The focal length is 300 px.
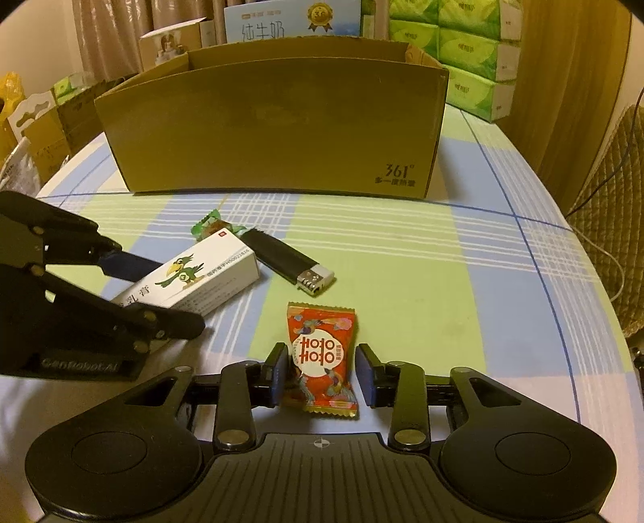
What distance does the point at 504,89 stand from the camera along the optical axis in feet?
1.27

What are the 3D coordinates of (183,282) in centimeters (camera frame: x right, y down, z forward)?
(-8.5, 0.2, 17.4)

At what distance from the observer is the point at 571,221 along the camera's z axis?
1.830 feet

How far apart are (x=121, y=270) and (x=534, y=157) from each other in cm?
87.7

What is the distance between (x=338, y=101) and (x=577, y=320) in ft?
0.85

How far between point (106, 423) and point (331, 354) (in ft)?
0.34

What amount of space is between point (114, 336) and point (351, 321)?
4.47 inches

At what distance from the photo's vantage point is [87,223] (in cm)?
14.9

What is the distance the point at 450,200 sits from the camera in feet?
0.89

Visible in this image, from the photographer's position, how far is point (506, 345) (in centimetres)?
17.0

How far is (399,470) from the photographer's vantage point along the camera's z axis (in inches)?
1.90

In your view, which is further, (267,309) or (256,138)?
(256,138)

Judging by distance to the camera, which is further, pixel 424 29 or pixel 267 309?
pixel 424 29

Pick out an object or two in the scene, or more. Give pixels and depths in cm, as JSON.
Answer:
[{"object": "round table", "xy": [503, 289], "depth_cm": 20.1}, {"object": "milk carton", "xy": [290, 20], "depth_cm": 38.6}, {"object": "large open cardboard box", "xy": [278, 124], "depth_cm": 22.5}, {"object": "red candy packet", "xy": [323, 357], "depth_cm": 13.7}]

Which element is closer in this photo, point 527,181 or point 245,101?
point 245,101

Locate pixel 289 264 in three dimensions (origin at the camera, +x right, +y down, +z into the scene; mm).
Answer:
(-22, -10, 209)

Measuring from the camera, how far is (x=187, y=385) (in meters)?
0.08

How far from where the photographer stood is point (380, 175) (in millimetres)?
255
